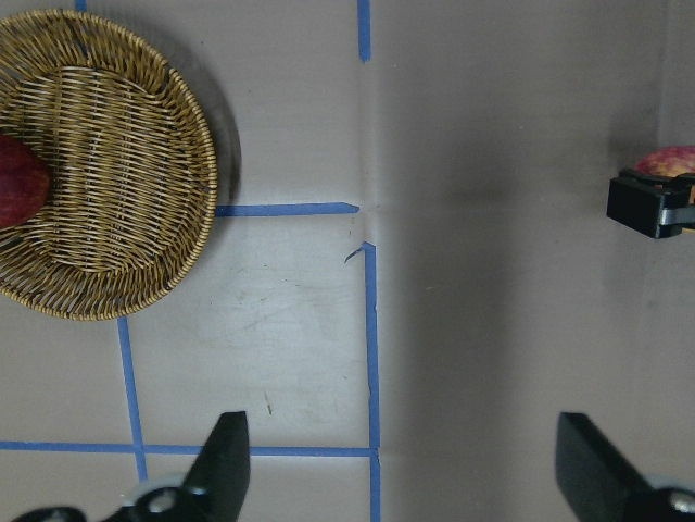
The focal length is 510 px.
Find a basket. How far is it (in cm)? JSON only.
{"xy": [92, 98], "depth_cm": 43.0}
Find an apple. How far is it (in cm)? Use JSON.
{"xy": [25, 176], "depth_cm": 40.1}
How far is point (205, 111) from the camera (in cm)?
42.8
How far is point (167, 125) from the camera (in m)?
0.429
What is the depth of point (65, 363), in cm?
49.1
